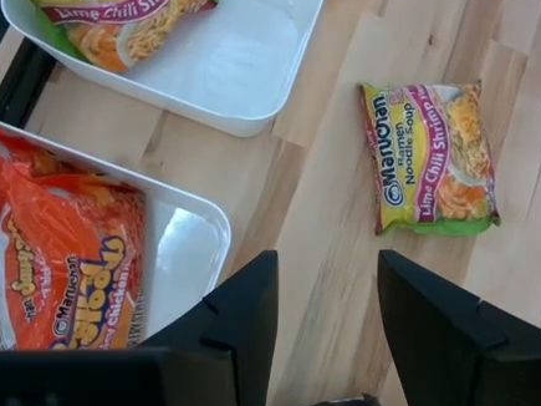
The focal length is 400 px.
In the photo, the red-orange packet at (70, 233) is found to the left of the gripper.
To be level with the white bin at (217, 77), the gripper must still advance 10.4 inches.
Looking through the camera, the red-orange packet at (70, 233) is about 9.2 inches away.
Centering the claw on the white bin at (217, 77) means moving it 2.9 inches to the left and 1.4 inches up.
